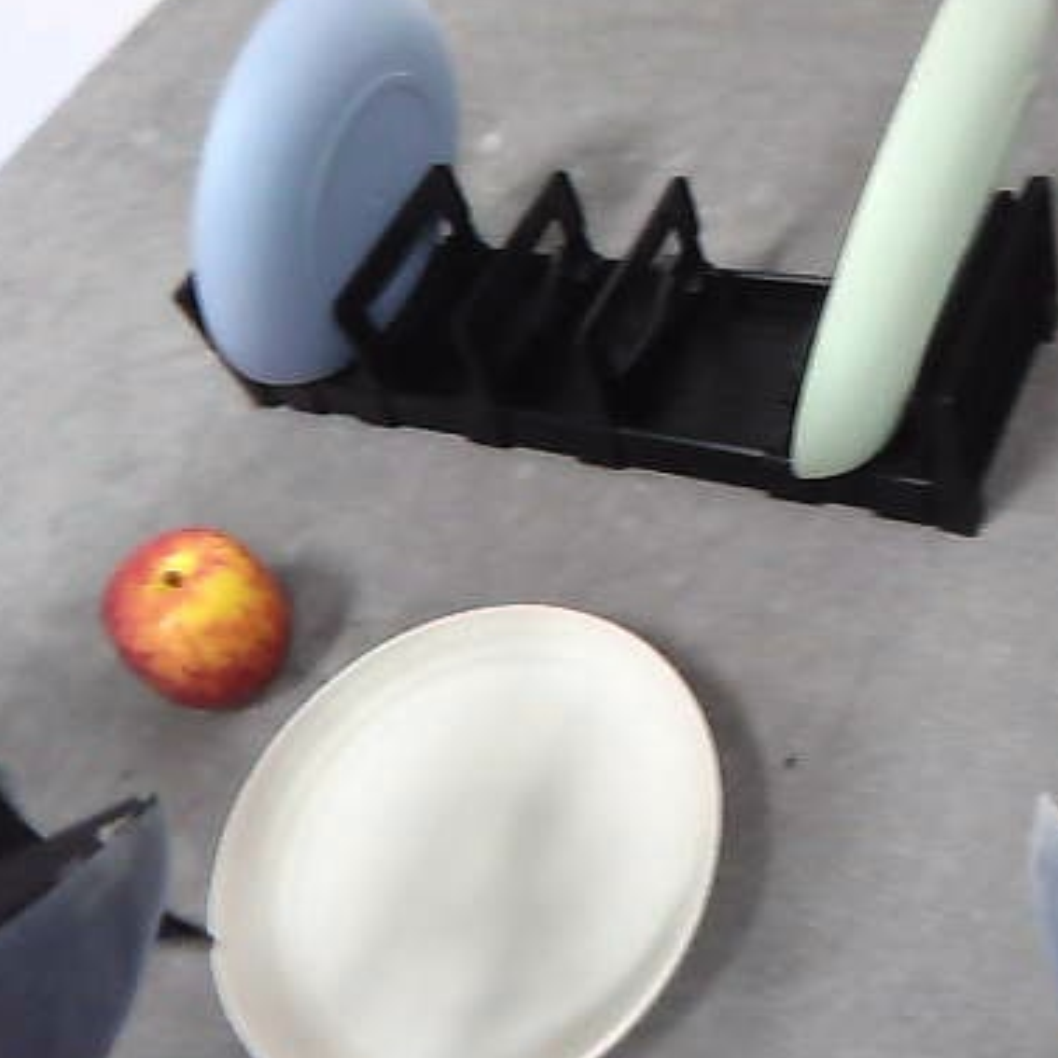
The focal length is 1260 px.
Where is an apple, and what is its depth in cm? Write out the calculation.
Position in the image: (194, 605)
Opposite edges: (132, 552), (265, 685)
Apparent size = √((265 − 132)² + (685 − 552)²) = 188 px
Actual size ≈ 8.0 cm
Depth = focal length × actual size / apparent size = 1260 × 8.0 / 188 = 53.6 cm
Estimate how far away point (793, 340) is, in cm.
57.7
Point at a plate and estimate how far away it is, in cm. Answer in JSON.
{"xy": [468, 855], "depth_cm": 48.3}
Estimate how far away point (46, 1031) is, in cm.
8.7
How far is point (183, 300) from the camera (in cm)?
62.6
